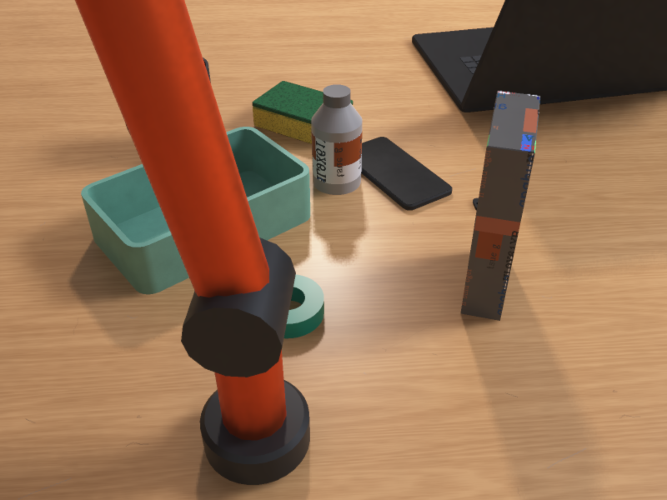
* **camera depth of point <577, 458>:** 55.2 cm.
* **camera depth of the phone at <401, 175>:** 83.8 cm.
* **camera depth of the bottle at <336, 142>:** 77.8 cm.
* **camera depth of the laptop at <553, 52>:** 88.1 cm.
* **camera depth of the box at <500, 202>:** 58.4 cm.
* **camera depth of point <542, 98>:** 97.4 cm.
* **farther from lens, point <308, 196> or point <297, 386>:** Point <308, 196>.
